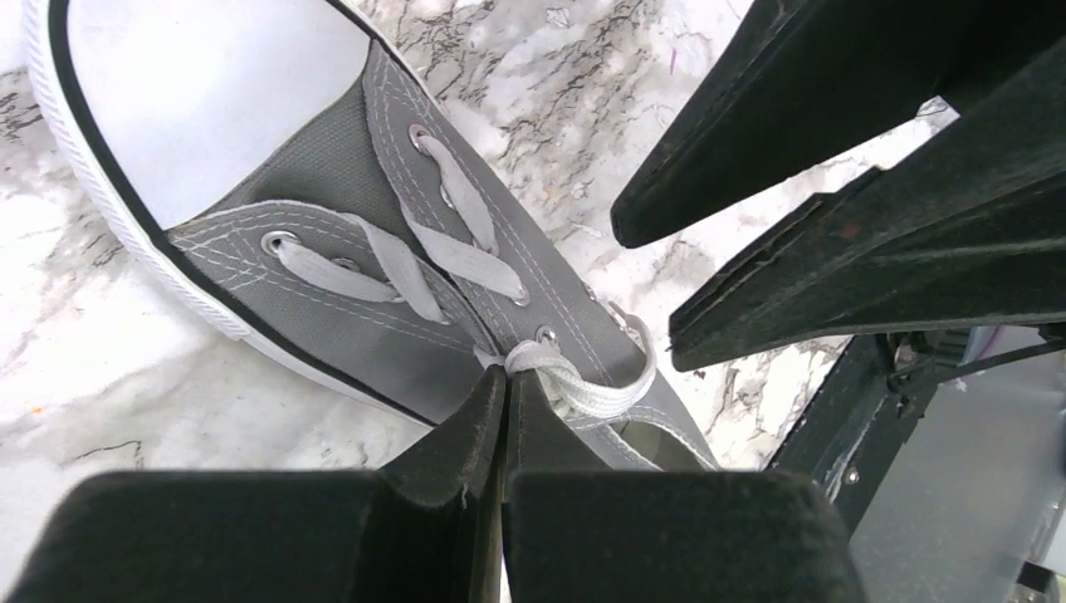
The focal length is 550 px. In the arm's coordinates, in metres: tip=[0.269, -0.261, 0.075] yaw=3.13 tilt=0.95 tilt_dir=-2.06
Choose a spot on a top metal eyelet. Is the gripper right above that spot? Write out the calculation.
Top metal eyelet: pixel (275, 238)
Going straight down, the gripper lands at: (426, 350)
Gap right in the image ≈ -0.055 m
Gap up in the image ≈ 0.036 m
Image right, in the arm's axes = (cos(yaw), sin(yaw)) = (cos(3.13), sin(3.13)) = (-1.000, 0.012)
Image up, in the arm's axes = (-sin(yaw), cos(yaw)) = (-0.012, -1.000)
Move = gap right × image right + gap up × image up = -0.055 × (-1.000, 0.012) + 0.036 × (-0.012, -1.000) = (0.055, -0.037) m
Goal = tip + move = (0.269, -0.261) + (0.055, -0.037) = (0.324, -0.298) m
Length of the move = √(0.055² + (-0.037)²) = 0.066 m
Lined up (within 0.02 m)? 0.066 ≥ 0.02, so no
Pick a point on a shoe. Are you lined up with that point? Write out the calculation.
Shoe: pixel (291, 185)
Going straight down, the gripper lands at: (426, 350)
Gap right in the image ≈ -0.053 m
Gap up in the image ≈ 0.049 m
Image right, in the arm's axes = (cos(yaw), sin(yaw)) = (cos(3.13), sin(3.13)) = (-1.000, 0.012)
Image up, in the arm's axes = (-sin(yaw), cos(yaw)) = (-0.012, -1.000)
Move = gap right × image right + gap up × image up = -0.053 × (-1.000, 0.012) + 0.049 × (-0.012, -1.000) = (0.052, -0.050) m
Goal = tip + move = (0.269, -0.261) + (0.052, -0.050) = (0.321, -0.311) m
Length of the move = √(0.052² + (-0.050)²) = 0.072 m
Lined up (within 0.02 m)? 0.072 ≥ 0.02, so no
